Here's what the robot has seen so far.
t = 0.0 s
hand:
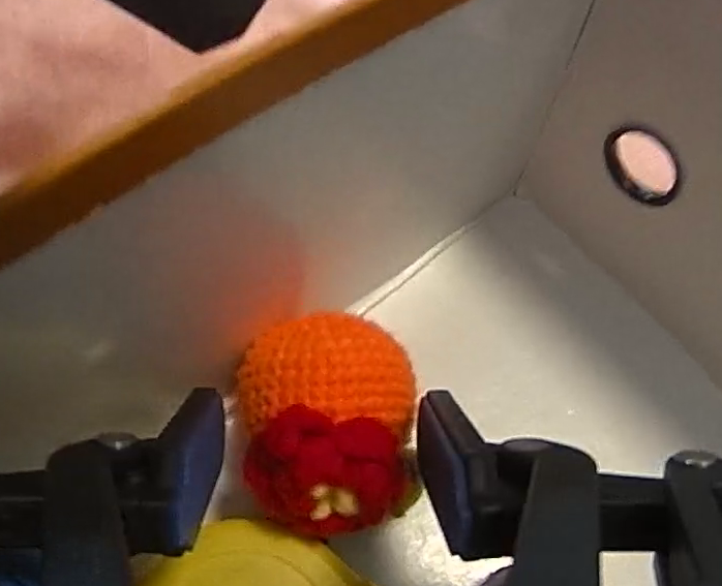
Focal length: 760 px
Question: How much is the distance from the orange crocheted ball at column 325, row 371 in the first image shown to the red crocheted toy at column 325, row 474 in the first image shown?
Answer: 0.8 inches.

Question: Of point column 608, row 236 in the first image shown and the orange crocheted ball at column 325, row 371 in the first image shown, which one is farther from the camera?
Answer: Point column 608, row 236 in the first image shown.

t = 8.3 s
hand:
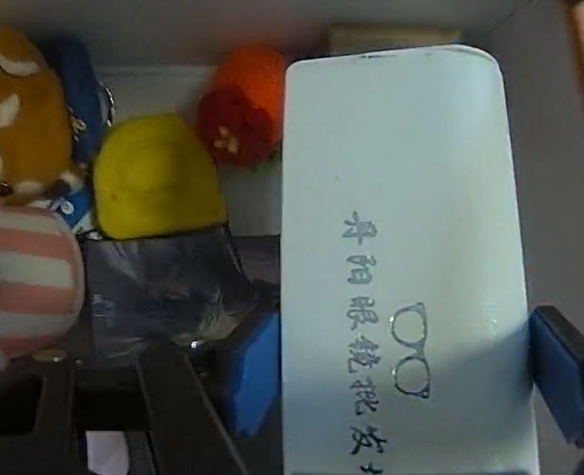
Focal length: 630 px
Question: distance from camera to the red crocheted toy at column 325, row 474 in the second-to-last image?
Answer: 5.6 inches.

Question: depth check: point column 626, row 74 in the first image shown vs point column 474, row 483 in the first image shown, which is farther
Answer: Point column 626, row 74 in the first image shown.

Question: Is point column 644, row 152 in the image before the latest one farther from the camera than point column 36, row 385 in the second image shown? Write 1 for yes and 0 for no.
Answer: 1

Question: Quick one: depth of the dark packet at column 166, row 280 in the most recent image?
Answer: 9.9 inches.

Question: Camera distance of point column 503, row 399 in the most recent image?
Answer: 4.8 inches.

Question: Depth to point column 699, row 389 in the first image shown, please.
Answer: 8.2 inches.

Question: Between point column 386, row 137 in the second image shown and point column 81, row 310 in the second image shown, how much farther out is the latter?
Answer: 4.3 inches.

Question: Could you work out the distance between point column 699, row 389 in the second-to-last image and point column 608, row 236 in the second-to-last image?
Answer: 2.1 inches.

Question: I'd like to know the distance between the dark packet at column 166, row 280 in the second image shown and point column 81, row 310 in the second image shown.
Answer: 1.5 inches.

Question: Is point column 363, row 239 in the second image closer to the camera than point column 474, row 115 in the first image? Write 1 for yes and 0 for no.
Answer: 1

